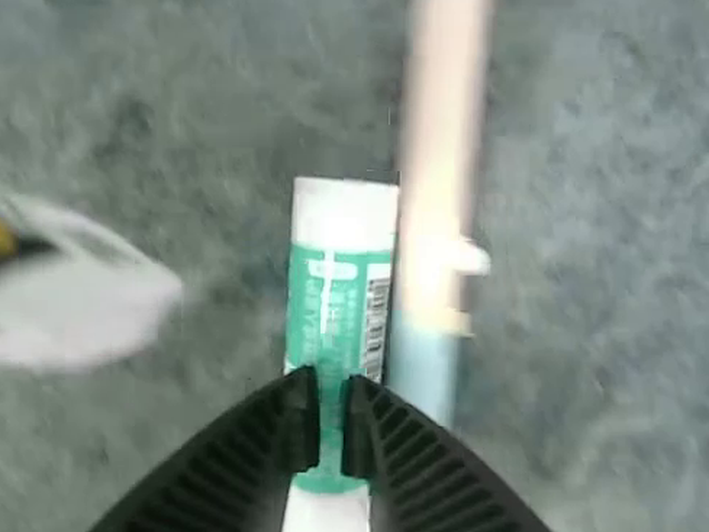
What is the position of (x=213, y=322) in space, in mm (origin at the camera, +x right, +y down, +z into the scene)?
(-29, 12, 136)

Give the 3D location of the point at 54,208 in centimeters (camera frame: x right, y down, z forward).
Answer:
(-6.0, -1.2, 13.4)

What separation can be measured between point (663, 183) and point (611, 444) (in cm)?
5.5

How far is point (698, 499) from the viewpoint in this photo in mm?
138

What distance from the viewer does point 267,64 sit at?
12.8 cm

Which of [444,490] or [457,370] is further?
[457,370]

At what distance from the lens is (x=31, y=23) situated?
0.423 feet

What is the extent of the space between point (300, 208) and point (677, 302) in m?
0.08

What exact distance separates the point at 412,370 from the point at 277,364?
2.8 cm

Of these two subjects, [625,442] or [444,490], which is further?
[625,442]

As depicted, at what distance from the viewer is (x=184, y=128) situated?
130 millimetres

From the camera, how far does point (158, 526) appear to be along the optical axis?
0.09 metres

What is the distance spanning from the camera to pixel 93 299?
0.14 metres

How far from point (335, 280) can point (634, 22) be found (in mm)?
75

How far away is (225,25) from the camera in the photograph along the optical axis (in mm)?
127

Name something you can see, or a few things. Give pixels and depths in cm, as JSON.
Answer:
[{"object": "green-and-white glue stick", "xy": [340, 280], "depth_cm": 12.7}, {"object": "beige-and-teal pen", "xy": [442, 157], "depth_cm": 12.6}]

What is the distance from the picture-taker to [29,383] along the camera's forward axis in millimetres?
139
